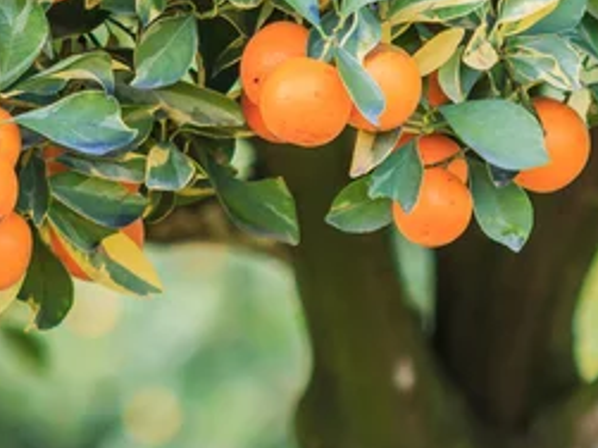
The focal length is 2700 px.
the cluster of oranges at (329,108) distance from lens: 46.4 inches
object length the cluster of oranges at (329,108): 6.0 inches
